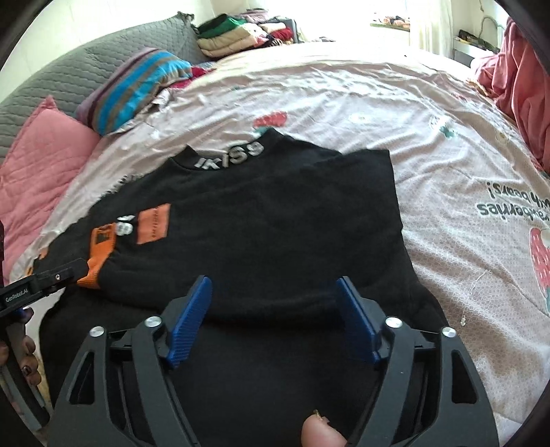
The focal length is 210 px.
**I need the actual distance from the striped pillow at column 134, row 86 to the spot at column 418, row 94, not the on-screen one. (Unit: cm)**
approximately 91.0 cm

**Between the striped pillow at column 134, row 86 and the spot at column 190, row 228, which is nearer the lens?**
the spot at column 190, row 228

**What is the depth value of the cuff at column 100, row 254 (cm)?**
approximately 18.3 cm

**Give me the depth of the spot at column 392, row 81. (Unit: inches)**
approximately 13.7 in

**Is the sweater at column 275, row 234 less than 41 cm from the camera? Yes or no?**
yes

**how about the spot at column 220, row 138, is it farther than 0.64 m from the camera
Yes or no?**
no

